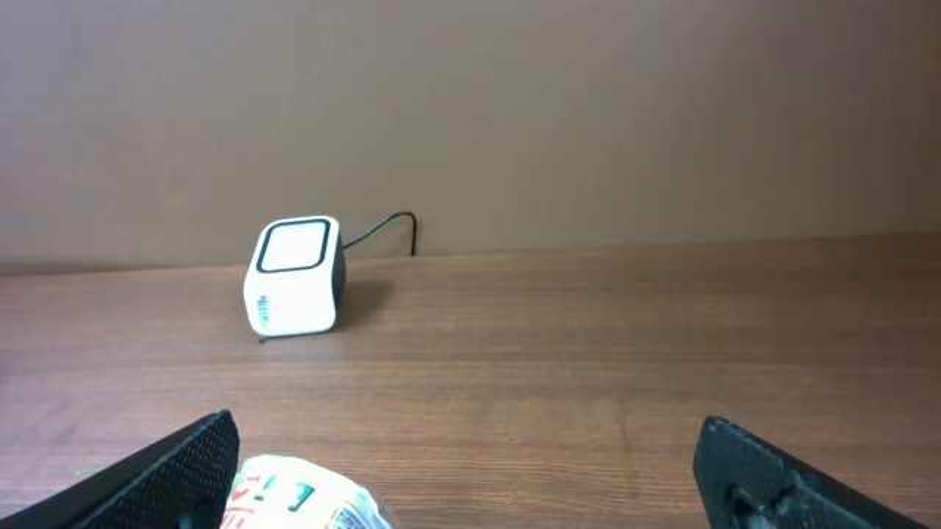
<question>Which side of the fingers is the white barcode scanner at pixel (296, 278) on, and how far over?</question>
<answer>171 mm left or so.</answer>
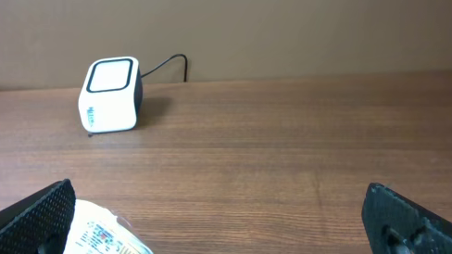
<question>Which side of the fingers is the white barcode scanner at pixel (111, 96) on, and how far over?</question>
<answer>171 mm left or so.</answer>
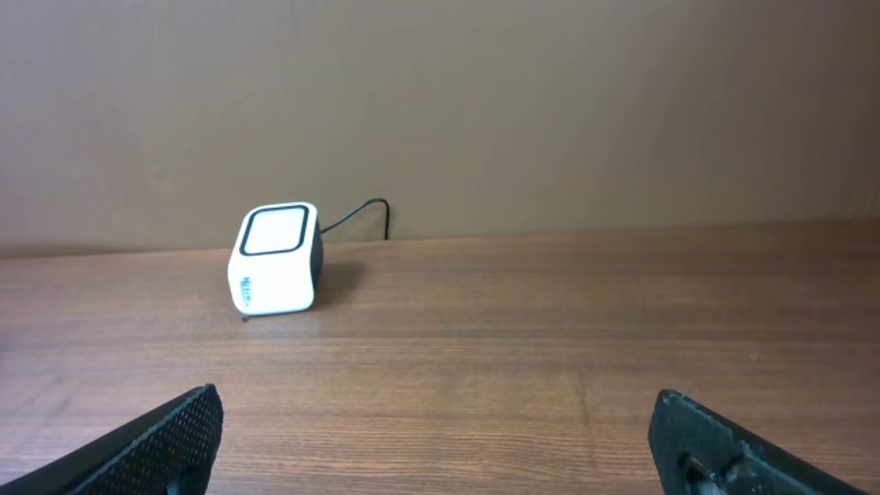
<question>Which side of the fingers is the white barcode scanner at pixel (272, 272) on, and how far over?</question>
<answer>174 mm left or so.</answer>
